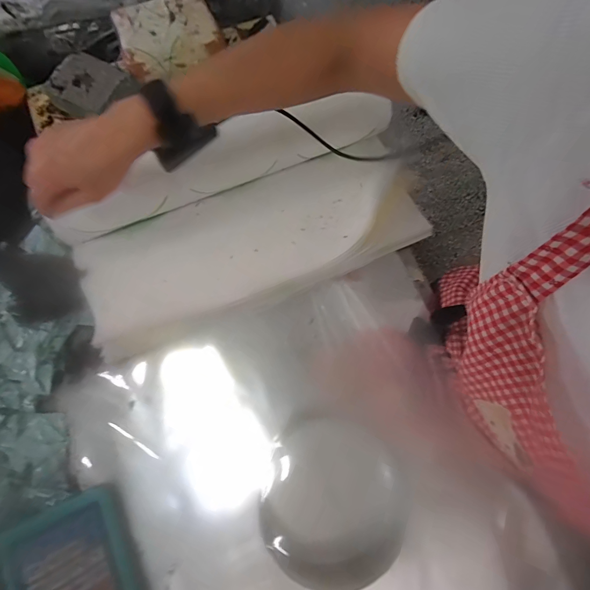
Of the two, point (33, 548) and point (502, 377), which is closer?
point (33, 548)

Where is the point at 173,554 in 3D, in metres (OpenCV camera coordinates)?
(-0.149, 0.317, 0.403)

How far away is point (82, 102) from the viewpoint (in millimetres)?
456

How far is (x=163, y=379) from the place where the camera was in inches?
17.73

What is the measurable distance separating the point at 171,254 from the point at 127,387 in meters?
0.186

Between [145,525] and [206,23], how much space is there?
691mm

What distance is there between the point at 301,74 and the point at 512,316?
36.3cm

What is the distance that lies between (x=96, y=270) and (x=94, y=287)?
0.025 meters

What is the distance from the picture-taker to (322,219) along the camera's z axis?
488 millimetres

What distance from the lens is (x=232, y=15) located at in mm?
561

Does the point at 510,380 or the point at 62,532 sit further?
the point at 510,380

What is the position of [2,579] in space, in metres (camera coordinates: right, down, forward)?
(-0.282, 0.274, 0.318)

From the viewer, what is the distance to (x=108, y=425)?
42.4cm

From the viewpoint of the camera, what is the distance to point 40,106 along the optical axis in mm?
501

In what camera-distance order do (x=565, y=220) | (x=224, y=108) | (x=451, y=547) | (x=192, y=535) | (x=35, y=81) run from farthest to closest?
(x=35, y=81)
(x=451, y=547)
(x=192, y=535)
(x=224, y=108)
(x=565, y=220)

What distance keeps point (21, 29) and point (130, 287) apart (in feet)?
1.438

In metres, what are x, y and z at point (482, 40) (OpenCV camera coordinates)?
(0.121, -0.164, 0.212)

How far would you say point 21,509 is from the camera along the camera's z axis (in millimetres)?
391

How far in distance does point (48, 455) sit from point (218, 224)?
366 mm

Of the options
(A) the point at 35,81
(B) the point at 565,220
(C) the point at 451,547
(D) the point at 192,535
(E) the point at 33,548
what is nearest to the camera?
(B) the point at 565,220

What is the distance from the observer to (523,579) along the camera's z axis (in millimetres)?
462

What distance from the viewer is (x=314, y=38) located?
275mm
